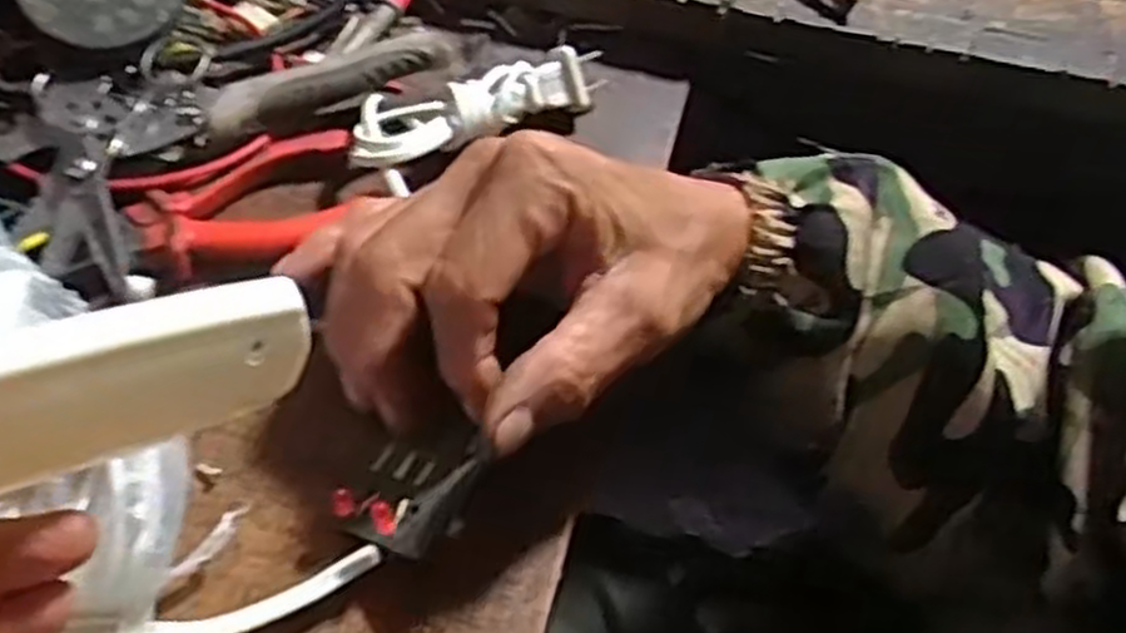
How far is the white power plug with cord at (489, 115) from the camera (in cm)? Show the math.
Endpoints: (352, 138), (587, 79)
Real span ≈ 9.7 cm
Apparent span = √((587 - 352)² + (138 - 79)²) = 242 px
Focal length ≈ 990 px
Distance from the camera = focal length · real span / apparent span = 990 · 9.7 / 242 = 39.7 cm
